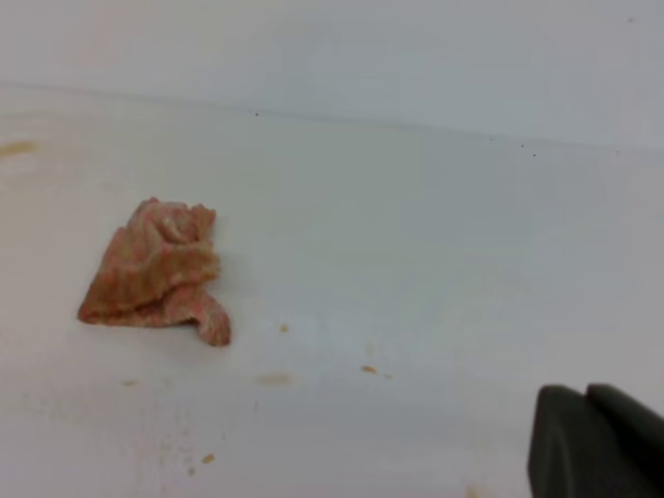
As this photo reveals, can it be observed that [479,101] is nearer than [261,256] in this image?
No

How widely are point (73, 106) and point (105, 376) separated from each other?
0.33m

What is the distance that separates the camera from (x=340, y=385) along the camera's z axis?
1.062 feet

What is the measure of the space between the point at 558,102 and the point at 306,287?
34.0 cm

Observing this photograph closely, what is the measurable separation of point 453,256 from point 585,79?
0.26m

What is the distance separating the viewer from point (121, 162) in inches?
19.14

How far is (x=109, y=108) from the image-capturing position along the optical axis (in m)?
0.57

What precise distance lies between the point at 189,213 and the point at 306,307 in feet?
0.32

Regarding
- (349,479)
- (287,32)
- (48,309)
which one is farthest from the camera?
(287,32)

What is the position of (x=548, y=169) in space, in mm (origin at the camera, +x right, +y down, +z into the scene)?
(198, -85, 554)

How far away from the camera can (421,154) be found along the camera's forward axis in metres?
0.55

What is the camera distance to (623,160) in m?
0.58

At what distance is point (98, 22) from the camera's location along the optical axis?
0.56 metres

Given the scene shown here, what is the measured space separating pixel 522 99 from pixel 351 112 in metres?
0.16

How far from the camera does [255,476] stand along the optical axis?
0.907 ft

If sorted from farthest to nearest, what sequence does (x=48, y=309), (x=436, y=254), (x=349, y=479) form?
(x=436, y=254) → (x=48, y=309) → (x=349, y=479)

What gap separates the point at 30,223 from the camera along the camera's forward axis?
0.40m

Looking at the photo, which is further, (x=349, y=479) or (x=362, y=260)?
(x=362, y=260)

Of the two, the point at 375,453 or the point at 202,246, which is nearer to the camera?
the point at 375,453

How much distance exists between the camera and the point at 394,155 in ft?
1.79

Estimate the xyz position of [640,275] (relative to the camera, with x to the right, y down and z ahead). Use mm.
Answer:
(220, 5, 437)

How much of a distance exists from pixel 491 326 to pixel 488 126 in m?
0.28

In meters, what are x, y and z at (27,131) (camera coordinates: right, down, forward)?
(-0.235, -0.109, 0.510)
